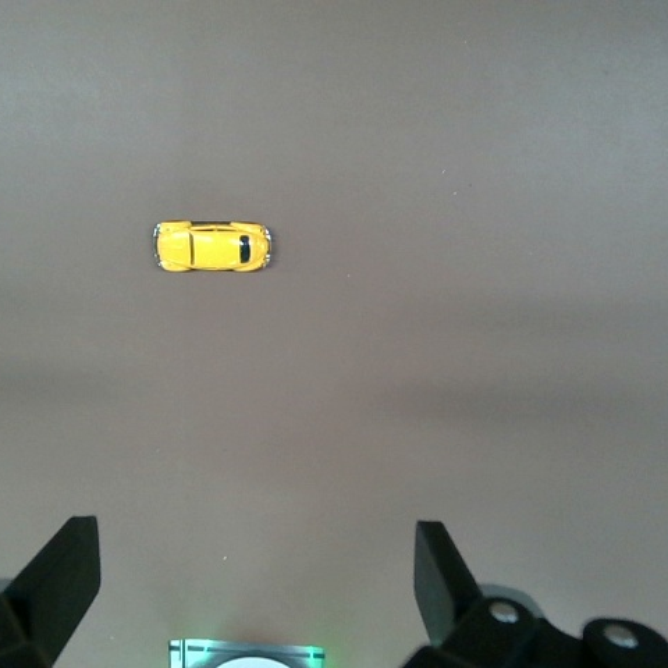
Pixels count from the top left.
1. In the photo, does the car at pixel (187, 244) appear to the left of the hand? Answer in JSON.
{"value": true}
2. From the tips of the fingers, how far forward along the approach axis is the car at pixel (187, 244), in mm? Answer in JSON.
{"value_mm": 353}
